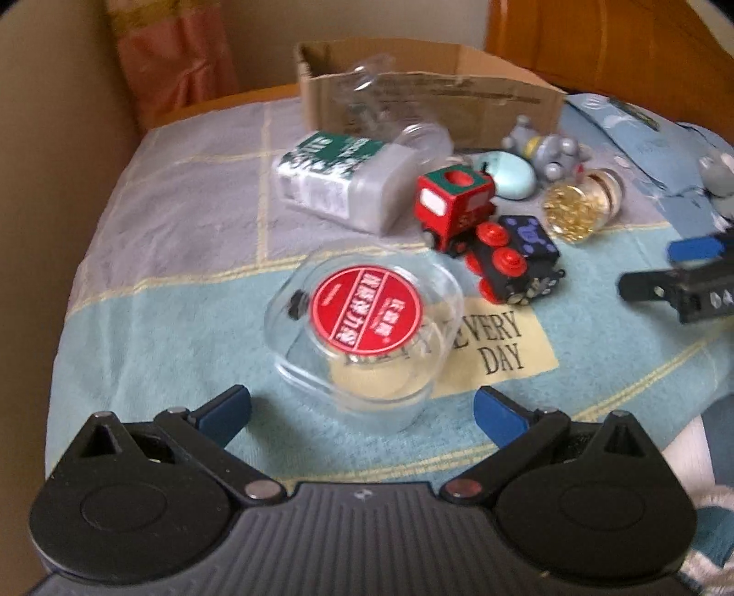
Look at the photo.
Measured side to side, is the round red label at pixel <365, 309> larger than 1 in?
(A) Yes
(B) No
(A)
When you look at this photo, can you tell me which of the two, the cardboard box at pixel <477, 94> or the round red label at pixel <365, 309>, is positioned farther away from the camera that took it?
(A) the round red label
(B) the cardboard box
(B)
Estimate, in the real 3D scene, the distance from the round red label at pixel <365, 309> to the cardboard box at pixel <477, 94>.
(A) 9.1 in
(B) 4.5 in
(A)
